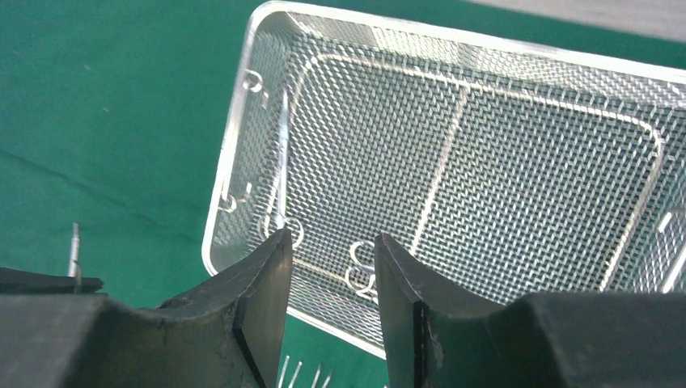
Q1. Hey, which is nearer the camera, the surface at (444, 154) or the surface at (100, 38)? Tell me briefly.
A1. The surface at (444, 154) is closest.

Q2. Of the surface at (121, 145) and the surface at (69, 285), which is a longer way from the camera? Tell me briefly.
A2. The surface at (121, 145) sits farther back.

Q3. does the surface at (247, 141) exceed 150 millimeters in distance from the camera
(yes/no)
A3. yes

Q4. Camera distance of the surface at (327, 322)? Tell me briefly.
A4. It's roughly 300 millimeters from the lens.

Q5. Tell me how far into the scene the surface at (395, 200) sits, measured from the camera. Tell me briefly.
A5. Close to 330 millimeters.

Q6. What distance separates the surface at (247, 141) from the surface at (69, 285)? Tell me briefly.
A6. About 199 millimeters apart.

